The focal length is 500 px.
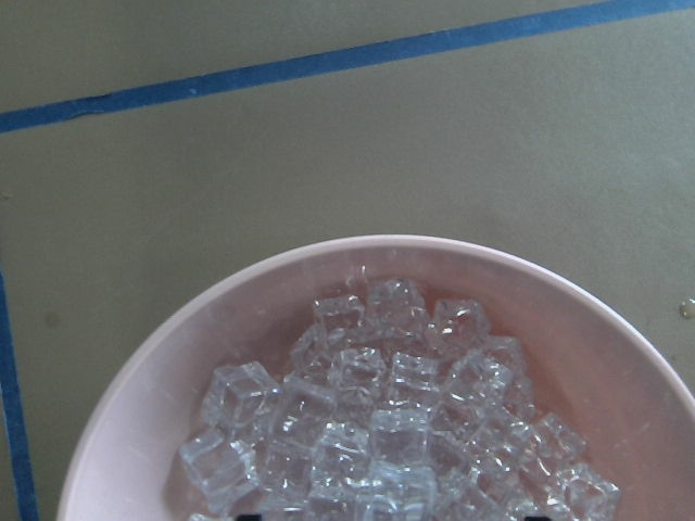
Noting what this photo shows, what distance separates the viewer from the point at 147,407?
17.3 centimetres

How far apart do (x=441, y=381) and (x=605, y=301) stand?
0.100 metres

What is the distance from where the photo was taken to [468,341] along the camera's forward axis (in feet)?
0.663

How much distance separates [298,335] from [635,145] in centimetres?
18.6

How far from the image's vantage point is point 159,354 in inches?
6.23

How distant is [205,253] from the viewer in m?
0.248

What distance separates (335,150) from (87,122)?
0.411ft

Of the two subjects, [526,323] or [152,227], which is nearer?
[526,323]

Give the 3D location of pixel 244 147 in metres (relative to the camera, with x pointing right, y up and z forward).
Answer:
(-0.052, 0.055, 0.249)

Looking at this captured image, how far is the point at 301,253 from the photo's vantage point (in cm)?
15.0

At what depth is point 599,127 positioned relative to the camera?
0.244 metres

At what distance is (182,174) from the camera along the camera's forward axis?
250 millimetres

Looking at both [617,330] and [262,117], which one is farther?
[262,117]

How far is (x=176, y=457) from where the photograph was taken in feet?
0.658

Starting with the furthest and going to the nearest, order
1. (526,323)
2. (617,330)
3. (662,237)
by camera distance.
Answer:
1. (662,237)
2. (526,323)
3. (617,330)

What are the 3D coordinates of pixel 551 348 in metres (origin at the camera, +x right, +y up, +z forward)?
(0.078, -0.035, 0.195)

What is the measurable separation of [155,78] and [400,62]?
0.122 m

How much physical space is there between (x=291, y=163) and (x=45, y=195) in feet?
0.411

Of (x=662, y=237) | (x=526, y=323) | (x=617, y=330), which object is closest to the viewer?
(x=617, y=330)

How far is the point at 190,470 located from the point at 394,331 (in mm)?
99

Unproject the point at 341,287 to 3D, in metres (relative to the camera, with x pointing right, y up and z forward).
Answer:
(-0.003, -0.011, 0.192)

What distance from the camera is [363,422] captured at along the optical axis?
0.200 meters
